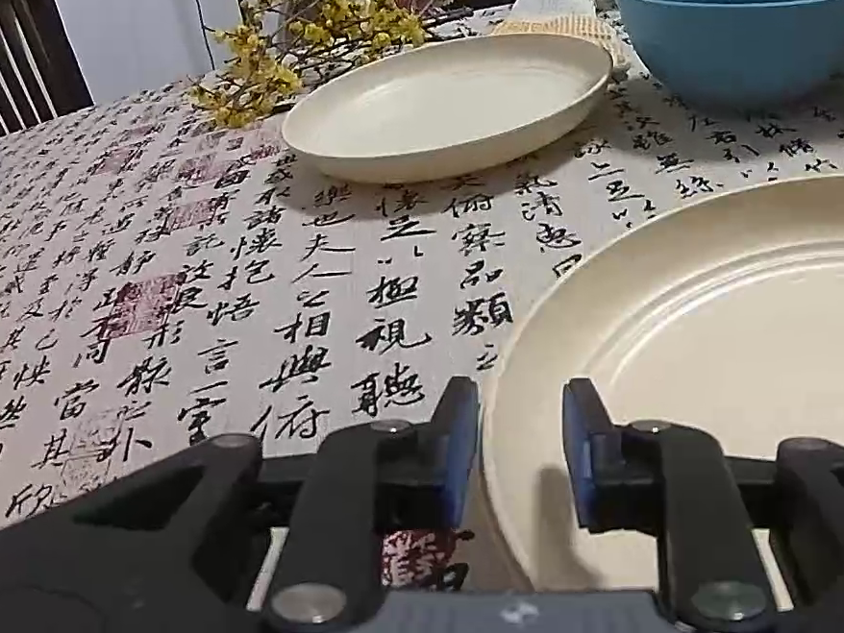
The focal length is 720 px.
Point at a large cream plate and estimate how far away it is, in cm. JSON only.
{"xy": [472, 104], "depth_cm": 47.2}
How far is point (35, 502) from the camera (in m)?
0.198
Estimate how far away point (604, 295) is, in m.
0.220
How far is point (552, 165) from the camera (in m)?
0.375
